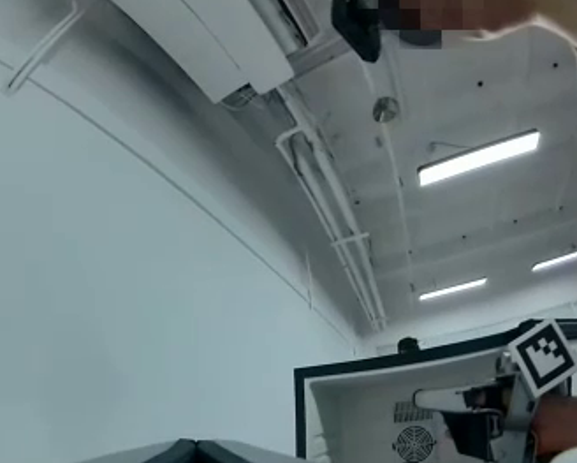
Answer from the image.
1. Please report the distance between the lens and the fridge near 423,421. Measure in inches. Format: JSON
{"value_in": 20.4}
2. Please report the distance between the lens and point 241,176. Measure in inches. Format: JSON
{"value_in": 83.1}
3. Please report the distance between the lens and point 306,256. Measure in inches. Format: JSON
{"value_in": 118.9}
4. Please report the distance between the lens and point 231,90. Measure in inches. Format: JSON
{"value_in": 65.8}
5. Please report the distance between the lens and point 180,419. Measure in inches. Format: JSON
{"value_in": 27.7}
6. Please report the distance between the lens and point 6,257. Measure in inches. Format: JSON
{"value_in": 16.7}
